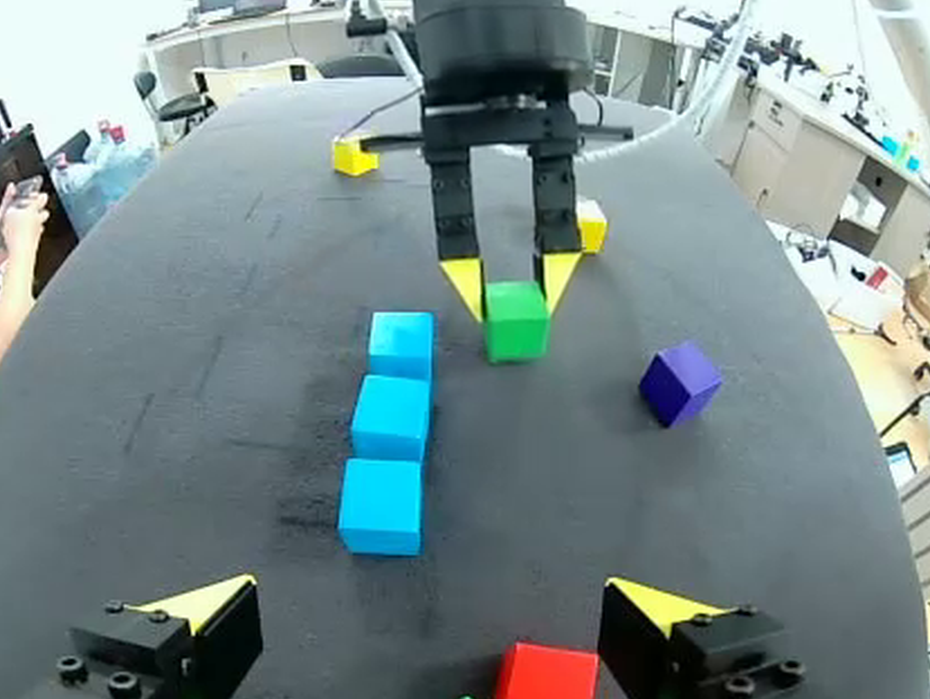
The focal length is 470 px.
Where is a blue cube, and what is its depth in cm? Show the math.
Position in the image: (378, 524)
Edge pixels: (340, 506), (421, 506)
Apparent size = 421 - 340 = 81 px
Physical size ~ 3.1 cm
Distance = focal length * physical size / apparent size = 470 * 3.1 / 81 = 18.0 cm
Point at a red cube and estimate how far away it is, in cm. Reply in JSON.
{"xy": [544, 684], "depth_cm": 13.9}
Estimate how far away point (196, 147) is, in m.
0.457
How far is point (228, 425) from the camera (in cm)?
23.2
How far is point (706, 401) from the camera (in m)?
0.229
